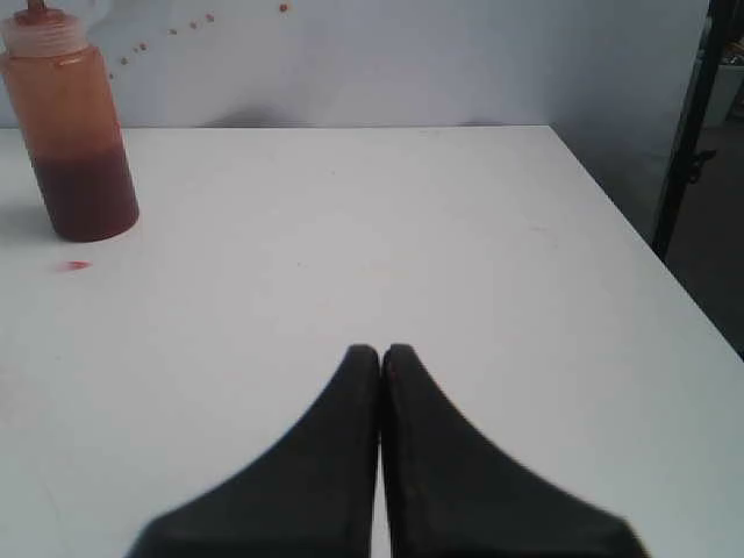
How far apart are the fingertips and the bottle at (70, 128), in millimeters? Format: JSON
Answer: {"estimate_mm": 368}
